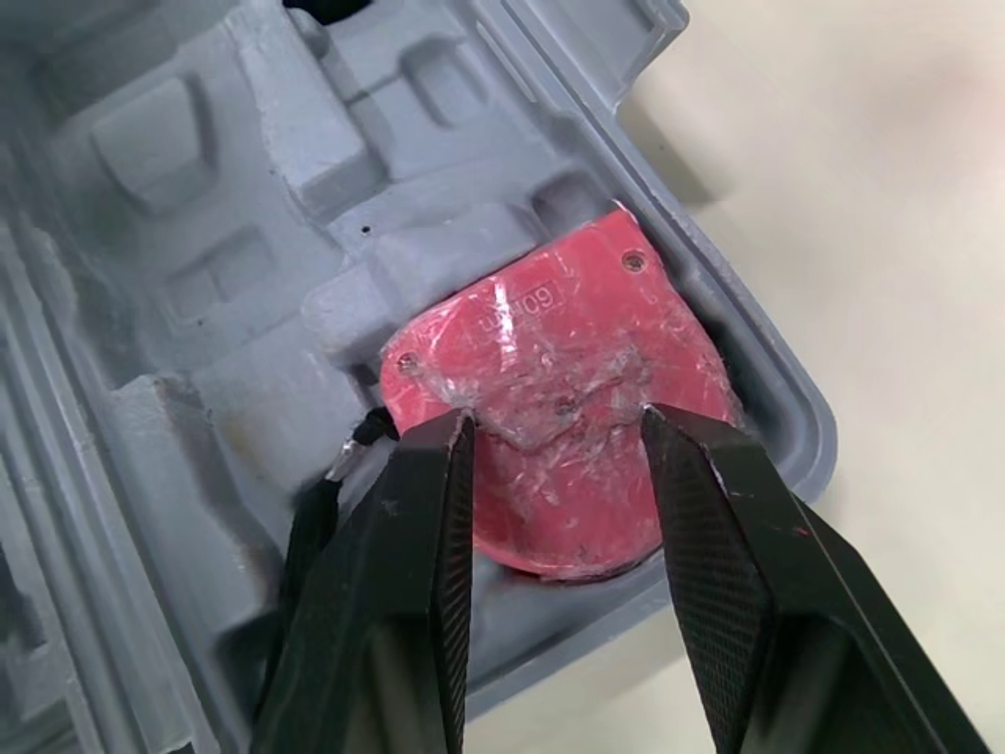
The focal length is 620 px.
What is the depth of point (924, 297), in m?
0.118
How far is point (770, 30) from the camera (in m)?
0.136
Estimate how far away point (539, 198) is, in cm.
12.1
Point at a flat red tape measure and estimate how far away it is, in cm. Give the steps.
Position in the image: (566, 352)
Opposite edges: (488, 276), (656, 547)
Size in the image = √((656 − 488)² + (547 − 276)²) = 319 px
True size ≈ 5.4 cm
Depth = focal length × true size ÷ size in the image = 620 × 5.4 ÷ 319 = 10.5 cm
